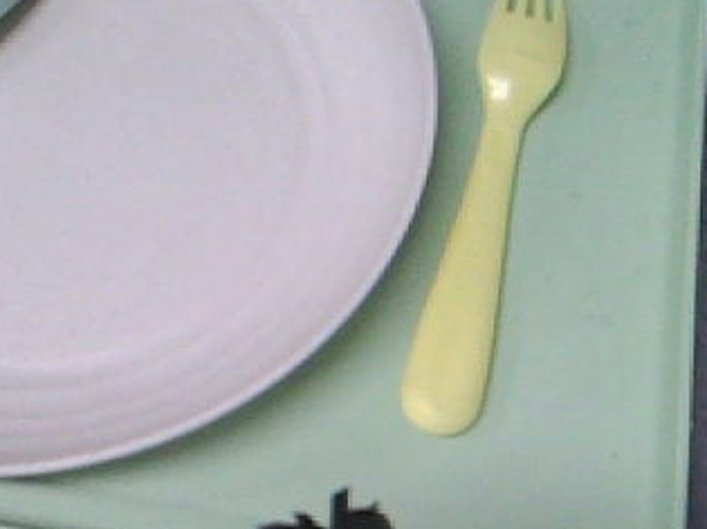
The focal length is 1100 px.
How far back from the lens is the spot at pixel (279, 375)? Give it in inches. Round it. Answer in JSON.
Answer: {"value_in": 11}
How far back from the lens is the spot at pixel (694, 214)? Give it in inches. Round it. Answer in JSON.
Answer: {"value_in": 12}
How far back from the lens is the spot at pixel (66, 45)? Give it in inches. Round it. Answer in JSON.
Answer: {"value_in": 14}
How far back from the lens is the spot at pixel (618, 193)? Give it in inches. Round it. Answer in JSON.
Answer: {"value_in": 13}
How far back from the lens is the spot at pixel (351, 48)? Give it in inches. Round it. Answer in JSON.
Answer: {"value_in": 13}
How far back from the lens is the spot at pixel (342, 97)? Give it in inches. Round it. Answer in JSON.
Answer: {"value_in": 13}
